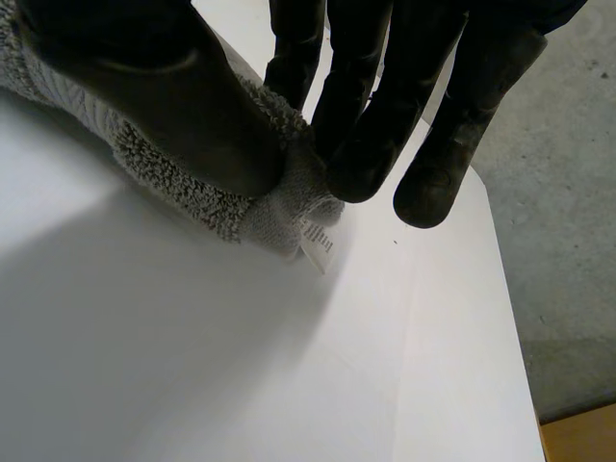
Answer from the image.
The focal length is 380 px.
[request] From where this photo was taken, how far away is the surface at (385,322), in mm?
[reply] Roughly 212 mm
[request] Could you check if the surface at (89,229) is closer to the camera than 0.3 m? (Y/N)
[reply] Y
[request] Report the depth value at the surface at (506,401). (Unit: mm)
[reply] Roughly 254 mm
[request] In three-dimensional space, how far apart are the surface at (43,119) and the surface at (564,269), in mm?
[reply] Roughly 790 mm
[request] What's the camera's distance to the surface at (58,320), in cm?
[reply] Roughly 11.5 cm
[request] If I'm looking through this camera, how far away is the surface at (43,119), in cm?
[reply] Roughly 15.0 cm
